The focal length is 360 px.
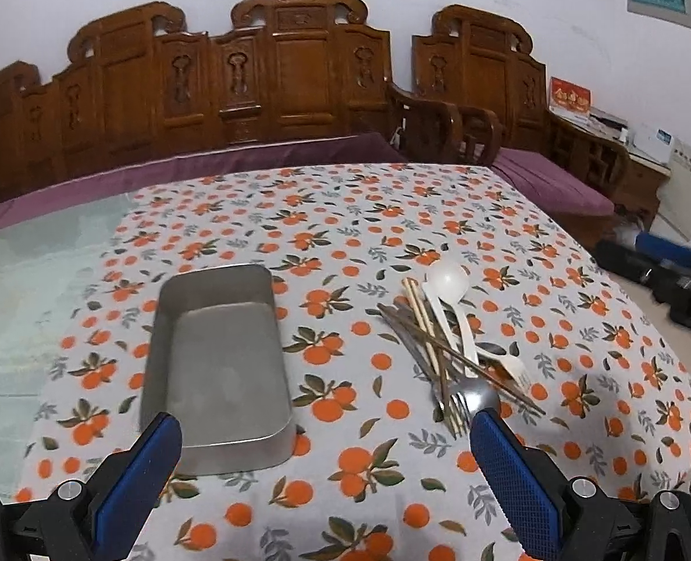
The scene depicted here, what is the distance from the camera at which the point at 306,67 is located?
1205 millimetres

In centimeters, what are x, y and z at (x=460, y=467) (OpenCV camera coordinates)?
(10.0, 15.5, 26.2)

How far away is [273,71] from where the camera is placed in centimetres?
118.7

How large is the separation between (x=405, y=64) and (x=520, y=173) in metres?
0.671

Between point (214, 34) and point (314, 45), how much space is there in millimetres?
397

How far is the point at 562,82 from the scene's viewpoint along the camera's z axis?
4.456 ft

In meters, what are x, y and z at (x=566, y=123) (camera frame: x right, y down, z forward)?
(1.008, -0.734, 1.290)

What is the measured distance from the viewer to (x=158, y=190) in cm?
67.4

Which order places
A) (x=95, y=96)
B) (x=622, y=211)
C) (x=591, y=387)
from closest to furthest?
(x=591, y=387) → (x=95, y=96) → (x=622, y=211)

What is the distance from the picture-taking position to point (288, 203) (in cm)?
61.8

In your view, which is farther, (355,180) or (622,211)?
(622,211)

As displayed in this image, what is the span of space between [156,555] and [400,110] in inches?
54.23

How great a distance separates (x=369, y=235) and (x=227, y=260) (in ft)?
0.700

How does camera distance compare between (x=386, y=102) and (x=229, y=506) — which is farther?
(x=386, y=102)

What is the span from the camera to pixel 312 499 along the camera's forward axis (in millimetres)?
238

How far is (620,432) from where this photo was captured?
0.277m

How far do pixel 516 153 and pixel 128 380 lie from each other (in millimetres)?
1581

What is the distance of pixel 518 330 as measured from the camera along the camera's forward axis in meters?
0.395

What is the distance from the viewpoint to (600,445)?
26.7cm

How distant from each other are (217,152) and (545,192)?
1.134 meters

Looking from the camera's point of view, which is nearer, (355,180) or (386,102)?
(355,180)

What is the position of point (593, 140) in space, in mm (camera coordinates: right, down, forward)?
(1044, -610, 1157)

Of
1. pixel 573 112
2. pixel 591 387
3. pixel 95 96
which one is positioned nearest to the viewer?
pixel 591 387
